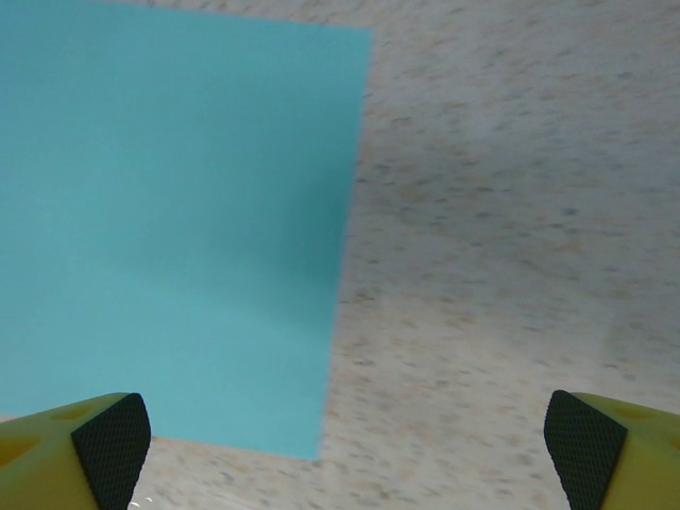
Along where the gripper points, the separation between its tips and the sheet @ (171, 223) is 10.1 centimetres.
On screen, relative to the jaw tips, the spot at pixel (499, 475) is lower.
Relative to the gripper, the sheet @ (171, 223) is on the left.
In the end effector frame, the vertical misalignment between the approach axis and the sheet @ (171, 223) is 0.6 centimetres up.
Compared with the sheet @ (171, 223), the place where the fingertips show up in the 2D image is lower.
